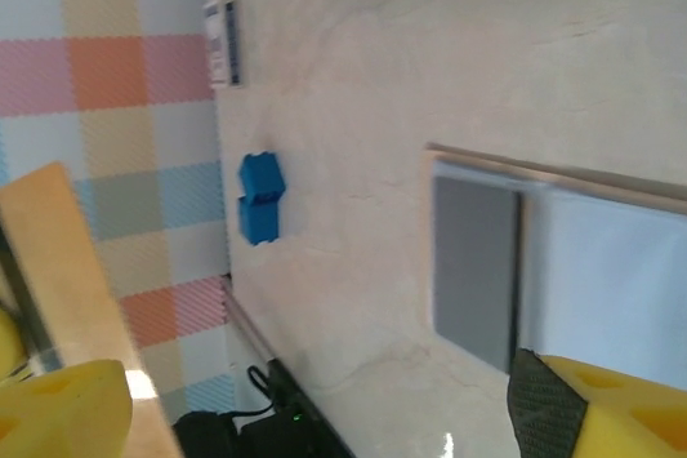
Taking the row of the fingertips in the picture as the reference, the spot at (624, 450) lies below it.
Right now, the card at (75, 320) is 71 mm from the gripper tips.
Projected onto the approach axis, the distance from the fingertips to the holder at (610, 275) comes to 82 mm.
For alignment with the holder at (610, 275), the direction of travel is right.
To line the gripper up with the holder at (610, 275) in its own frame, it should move 105 mm to the right and 34 mm down.
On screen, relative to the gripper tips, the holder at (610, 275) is higher.
